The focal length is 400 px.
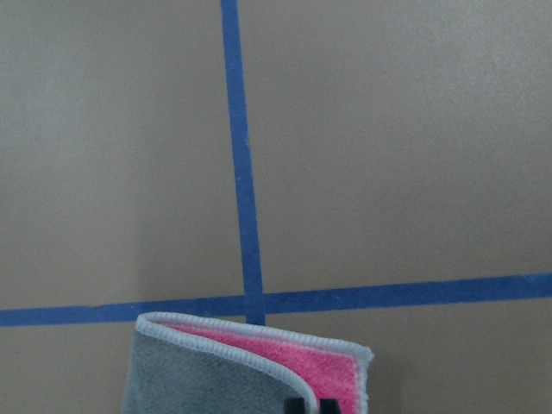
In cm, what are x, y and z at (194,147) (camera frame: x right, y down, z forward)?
(-4.6, -3.2, 22.4)

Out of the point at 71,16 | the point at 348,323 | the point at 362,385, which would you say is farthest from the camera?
the point at 71,16

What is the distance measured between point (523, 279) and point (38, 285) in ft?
0.85

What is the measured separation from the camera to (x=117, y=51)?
0.25 meters

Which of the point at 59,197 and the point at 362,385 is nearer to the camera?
the point at 362,385

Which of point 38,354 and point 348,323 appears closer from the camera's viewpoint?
point 348,323

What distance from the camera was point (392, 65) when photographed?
200 mm

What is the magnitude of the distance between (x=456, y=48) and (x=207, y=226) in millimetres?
154

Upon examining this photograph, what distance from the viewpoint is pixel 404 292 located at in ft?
0.60

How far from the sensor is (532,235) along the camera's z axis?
17.2 centimetres

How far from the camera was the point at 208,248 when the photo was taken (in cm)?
21.3

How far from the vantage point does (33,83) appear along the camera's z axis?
26.6 cm

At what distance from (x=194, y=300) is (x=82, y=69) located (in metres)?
0.17

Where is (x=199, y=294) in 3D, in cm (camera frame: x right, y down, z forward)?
(-4.0, 4.7, 21.0)

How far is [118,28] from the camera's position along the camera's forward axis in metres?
0.25

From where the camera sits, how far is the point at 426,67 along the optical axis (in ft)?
0.64

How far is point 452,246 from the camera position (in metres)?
0.18

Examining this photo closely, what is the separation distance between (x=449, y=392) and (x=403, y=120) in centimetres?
12.5

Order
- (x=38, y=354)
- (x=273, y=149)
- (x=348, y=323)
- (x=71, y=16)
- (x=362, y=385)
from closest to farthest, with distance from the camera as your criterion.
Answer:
(x=362, y=385)
(x=348, y=323)
(x=273, y=149)
(x=38, y=354)
(x=71, y=16)

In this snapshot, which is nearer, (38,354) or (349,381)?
(349,381)

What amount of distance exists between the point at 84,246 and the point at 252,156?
11.4cm

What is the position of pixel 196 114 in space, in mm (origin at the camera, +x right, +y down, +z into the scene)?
(-46, -52, 227)

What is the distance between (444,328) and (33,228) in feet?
0.79
